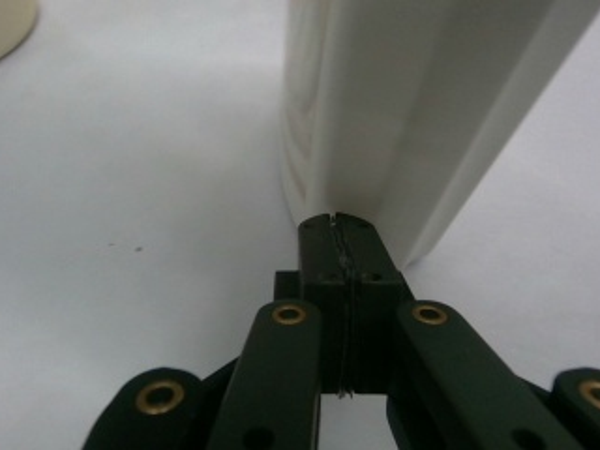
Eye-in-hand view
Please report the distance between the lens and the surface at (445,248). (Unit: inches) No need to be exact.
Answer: 5 inches
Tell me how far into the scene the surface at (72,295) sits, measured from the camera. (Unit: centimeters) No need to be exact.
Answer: 12 centimeters
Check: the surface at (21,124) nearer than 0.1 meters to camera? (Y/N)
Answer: N
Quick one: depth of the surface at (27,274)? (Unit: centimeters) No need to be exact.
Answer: 13 centimeters
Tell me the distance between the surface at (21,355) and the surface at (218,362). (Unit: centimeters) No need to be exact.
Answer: 6 centimeters
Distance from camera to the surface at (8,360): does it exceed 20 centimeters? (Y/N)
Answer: N
